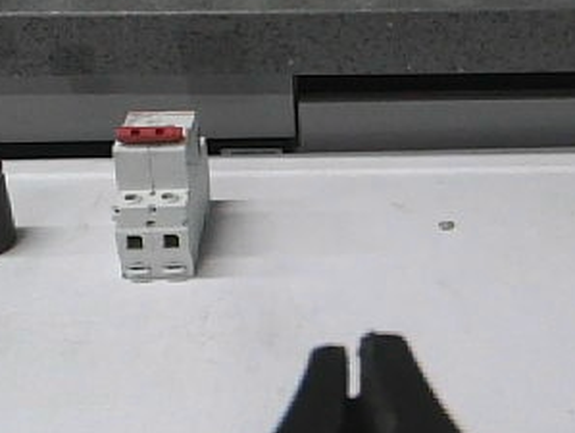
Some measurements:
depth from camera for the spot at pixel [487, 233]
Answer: roughly 50.0 cm
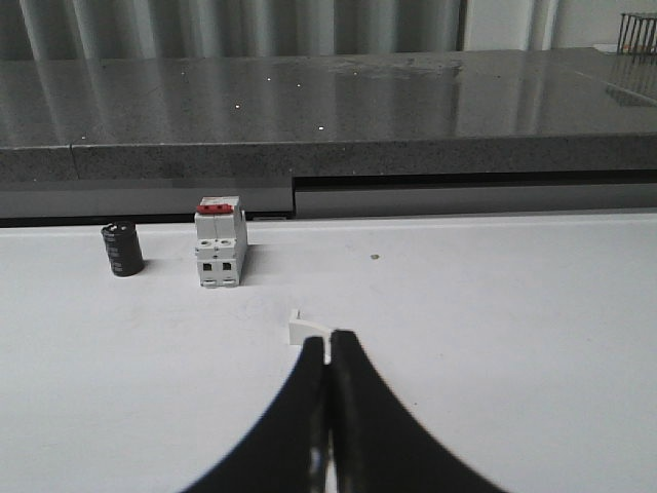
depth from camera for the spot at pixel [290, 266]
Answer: roughly 49.8 cm
